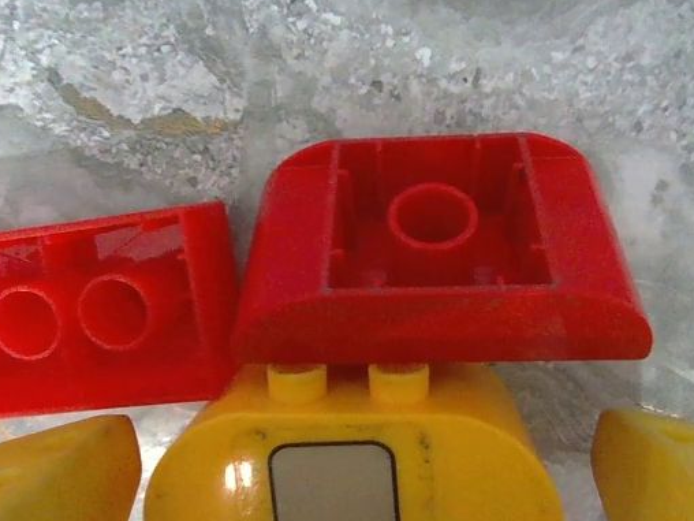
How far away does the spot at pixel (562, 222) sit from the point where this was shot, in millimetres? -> 75 millimetres
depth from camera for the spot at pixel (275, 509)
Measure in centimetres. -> 8.0 centimetres
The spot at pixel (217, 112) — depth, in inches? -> 4.1 inches
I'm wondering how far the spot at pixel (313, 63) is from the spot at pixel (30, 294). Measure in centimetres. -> 6.5 centimetres
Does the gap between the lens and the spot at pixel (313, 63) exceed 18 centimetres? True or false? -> false
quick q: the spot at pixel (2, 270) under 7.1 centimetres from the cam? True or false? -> false
